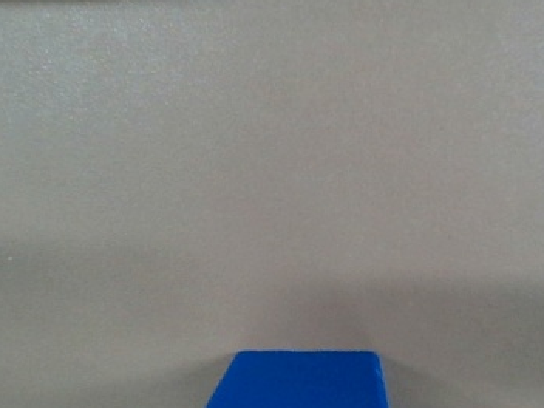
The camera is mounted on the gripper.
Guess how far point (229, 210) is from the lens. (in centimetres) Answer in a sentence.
Point (229, 210) sits 18.3 cm from the camera.

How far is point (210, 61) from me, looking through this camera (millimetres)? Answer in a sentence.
The estimated depth of point (210, 61) from the camera is 180 mm.

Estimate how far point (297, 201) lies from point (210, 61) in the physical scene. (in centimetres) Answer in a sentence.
In the real scene, point (210, 61) and point (297, 201) are separated by 4.8 cm, point to point.

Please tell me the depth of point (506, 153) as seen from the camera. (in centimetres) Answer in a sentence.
The depth of point (506, 153) is 17.4 cm.

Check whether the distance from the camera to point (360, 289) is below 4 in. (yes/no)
No.

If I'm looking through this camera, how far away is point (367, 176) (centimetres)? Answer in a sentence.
From where the picture was taken, point (367, 176) is about 17.9 cm away.

